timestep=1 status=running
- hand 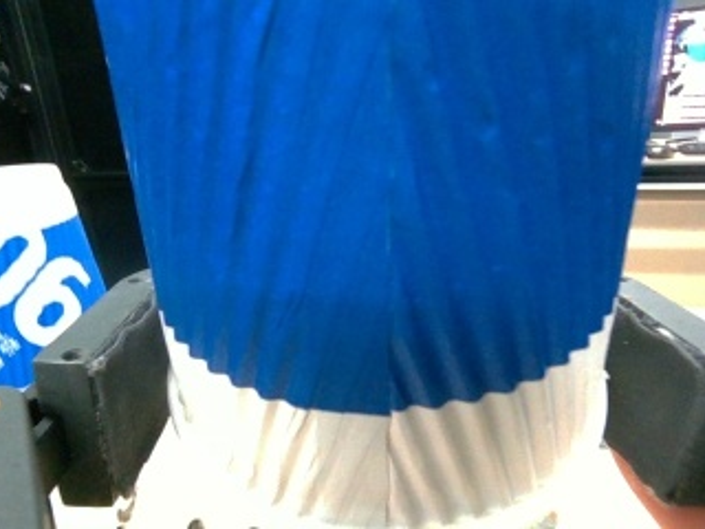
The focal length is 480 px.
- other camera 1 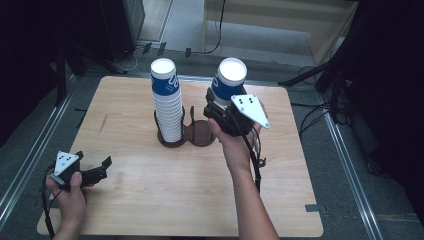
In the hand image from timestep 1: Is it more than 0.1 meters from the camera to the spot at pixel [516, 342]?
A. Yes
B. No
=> B. No
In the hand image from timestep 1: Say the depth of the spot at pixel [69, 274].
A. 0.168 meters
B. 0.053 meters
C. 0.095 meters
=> A. 0.168 meters
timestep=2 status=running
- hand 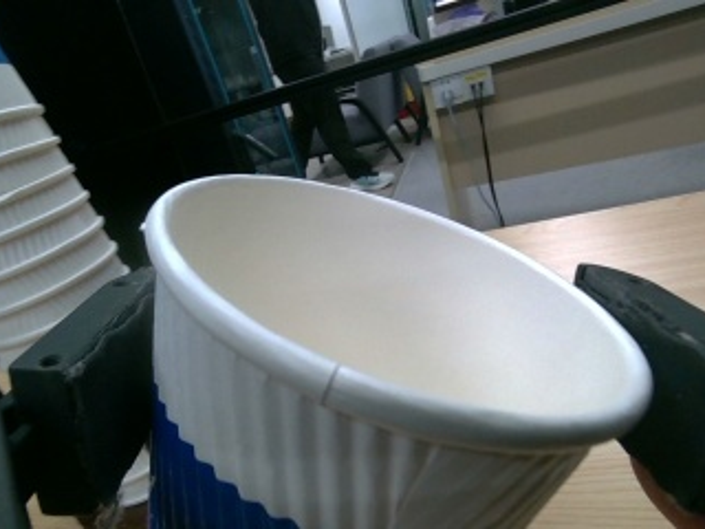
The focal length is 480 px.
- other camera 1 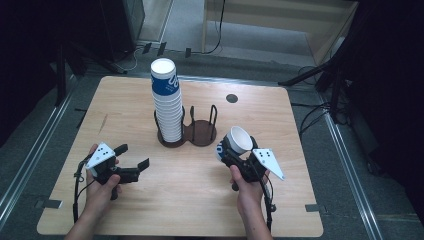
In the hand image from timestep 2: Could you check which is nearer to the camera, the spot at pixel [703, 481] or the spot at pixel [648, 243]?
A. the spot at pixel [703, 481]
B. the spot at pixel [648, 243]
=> A. the spot at pixel [703, 481]
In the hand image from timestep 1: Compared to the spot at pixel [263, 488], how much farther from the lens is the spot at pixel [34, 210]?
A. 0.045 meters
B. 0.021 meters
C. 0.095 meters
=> C. 0.095 meters
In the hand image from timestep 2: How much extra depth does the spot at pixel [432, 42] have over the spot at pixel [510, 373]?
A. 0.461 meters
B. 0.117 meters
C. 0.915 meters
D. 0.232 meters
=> C. 0.915 meters
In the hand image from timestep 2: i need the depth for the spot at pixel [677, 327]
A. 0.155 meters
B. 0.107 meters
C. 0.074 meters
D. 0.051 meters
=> C. 0.074 meters
